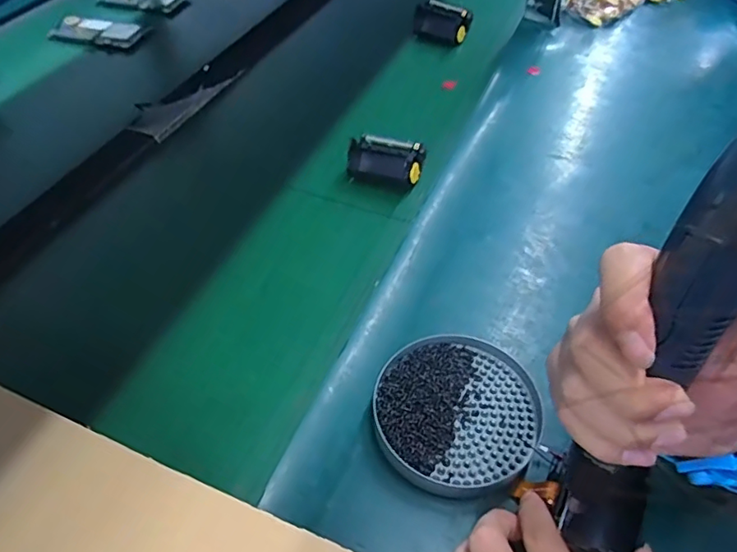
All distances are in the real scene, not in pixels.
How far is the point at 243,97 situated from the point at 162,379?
409 mm

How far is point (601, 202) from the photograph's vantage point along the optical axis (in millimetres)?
541

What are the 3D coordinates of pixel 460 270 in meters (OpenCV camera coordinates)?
(0.081, -0.004, 0.472)

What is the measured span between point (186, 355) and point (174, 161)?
0.286 m

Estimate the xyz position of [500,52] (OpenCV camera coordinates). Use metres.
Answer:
(0.180, -0.300, 0.753)

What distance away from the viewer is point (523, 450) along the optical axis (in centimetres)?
34.9

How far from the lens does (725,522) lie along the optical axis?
1.067 ft

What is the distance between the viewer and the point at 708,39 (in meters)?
0.805

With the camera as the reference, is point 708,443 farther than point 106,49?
No

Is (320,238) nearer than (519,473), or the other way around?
(519,473)

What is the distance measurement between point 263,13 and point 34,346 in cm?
68.5

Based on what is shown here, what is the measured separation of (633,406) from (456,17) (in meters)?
0.687

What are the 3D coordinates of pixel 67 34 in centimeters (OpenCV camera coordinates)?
(-40.3, -32.2, 78.5)

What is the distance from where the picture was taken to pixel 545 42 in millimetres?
762

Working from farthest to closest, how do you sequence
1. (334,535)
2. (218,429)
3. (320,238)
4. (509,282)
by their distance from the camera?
(320,238), (509,282), (218,429), (334,535)

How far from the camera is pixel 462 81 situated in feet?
2.353

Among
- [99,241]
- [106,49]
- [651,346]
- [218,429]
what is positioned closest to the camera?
[651,346]

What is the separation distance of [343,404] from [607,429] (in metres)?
0.198

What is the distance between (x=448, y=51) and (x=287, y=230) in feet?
1.323

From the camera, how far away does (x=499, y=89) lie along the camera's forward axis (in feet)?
2.250

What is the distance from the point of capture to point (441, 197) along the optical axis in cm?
53.3

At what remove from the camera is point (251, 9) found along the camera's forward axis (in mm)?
935

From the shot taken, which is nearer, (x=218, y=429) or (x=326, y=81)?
(x=218, y=429)
